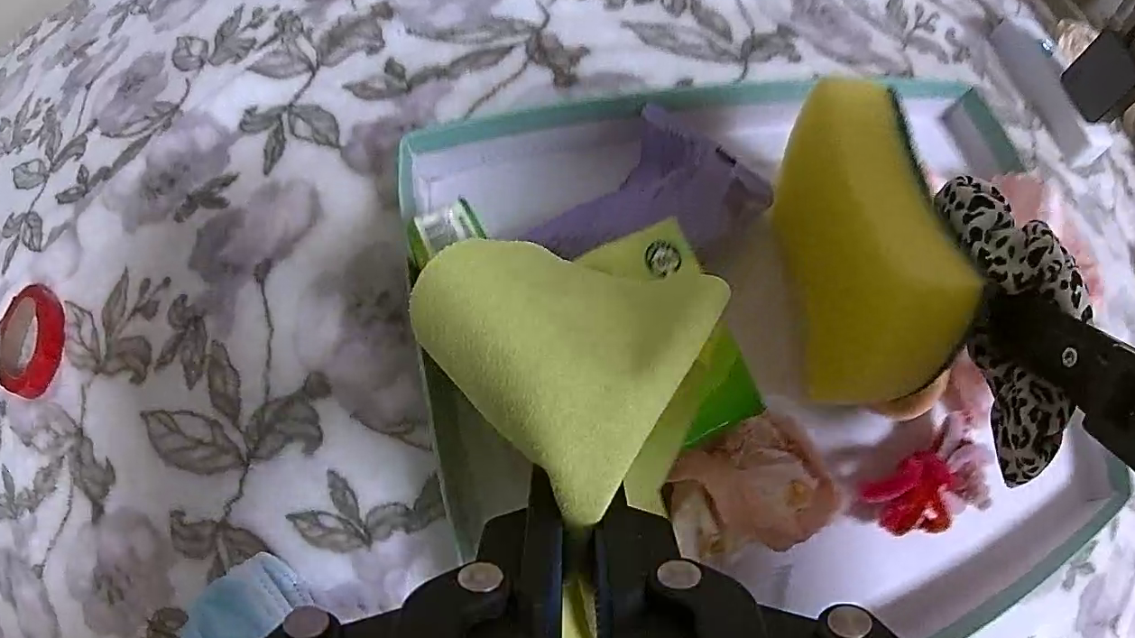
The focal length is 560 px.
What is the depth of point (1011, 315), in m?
0.122
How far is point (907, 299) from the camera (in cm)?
12.5
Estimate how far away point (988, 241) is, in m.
0.123
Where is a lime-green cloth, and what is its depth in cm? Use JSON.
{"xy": [571, 355], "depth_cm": 10.9}
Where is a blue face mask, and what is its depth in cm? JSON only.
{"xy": [251, 600], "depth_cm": 14.7}
